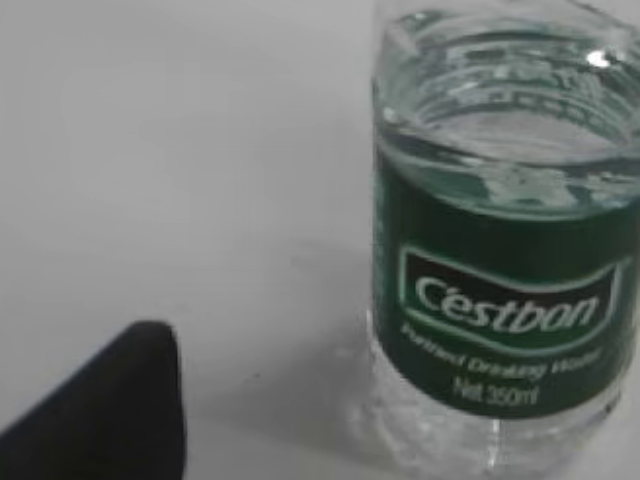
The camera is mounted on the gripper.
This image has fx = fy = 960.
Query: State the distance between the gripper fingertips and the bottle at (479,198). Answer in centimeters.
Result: 5.9 centimeters.
